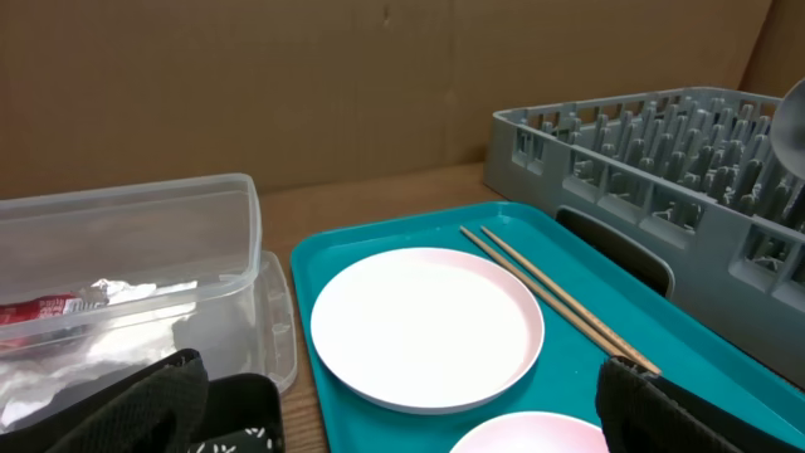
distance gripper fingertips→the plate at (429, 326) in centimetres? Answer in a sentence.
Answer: That's about 25.5 centimeters.
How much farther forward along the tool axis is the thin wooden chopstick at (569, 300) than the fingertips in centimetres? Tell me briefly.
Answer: Still 23.2 centimeters.
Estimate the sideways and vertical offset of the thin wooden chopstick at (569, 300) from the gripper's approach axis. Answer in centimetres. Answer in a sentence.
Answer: Move 15.0 centimeters right and 14.9 centimeters down.
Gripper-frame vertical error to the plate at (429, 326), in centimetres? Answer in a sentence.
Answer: Move 15.4 centimeters down.
